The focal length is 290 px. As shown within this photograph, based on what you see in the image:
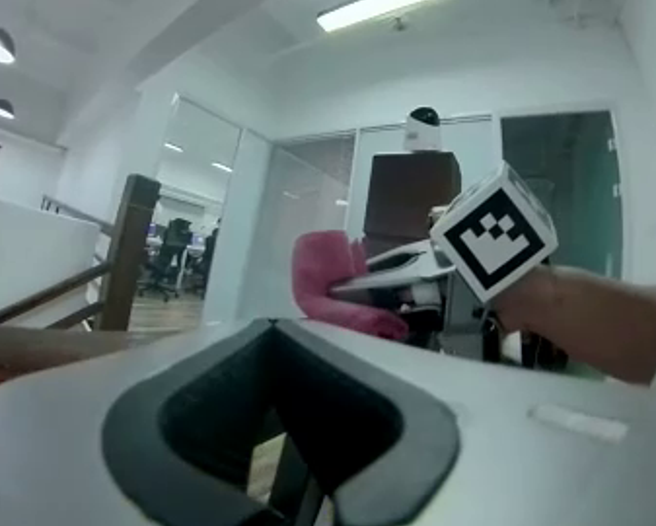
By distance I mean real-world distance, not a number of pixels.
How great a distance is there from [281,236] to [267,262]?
30.0 cm

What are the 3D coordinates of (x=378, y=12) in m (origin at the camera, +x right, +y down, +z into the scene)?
(0.438, -1.697, 1.587)

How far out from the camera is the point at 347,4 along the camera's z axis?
155.1 cm

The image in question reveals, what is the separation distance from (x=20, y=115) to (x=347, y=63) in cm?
552.3

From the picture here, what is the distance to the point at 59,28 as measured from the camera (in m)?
1.935

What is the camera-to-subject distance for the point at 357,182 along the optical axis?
254.4 centimetres

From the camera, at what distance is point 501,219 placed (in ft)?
0.574

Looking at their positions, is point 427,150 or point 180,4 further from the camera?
point 180,4

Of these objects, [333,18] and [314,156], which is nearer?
[333,18]

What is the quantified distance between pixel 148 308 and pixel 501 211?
3.397 metres

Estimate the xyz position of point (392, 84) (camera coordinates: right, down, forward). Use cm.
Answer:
(63.4, -154.4, 231.1)

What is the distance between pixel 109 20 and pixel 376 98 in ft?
10.736

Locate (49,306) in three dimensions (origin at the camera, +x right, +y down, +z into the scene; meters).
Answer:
(-1.156, 0.269, 0.951)

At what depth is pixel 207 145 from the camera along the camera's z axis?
267.8 cm

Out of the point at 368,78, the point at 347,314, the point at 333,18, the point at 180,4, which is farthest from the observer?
the point at 368,78

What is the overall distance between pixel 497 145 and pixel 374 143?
100.2 centimetres

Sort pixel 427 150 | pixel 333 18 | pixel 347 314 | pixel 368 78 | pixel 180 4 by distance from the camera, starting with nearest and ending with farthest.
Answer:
pixel 347 314 → pixel 427 150 → pixel 180 4 → pixel 333 18 → pixel 368 78

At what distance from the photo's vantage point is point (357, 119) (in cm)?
250.0

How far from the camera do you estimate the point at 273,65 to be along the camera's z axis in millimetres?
2902

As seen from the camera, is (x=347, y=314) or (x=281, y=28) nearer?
(x=347, y=314)

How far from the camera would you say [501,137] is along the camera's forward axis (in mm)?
1901

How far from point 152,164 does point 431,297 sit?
8.168 ft

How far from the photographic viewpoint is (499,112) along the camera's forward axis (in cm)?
186.9
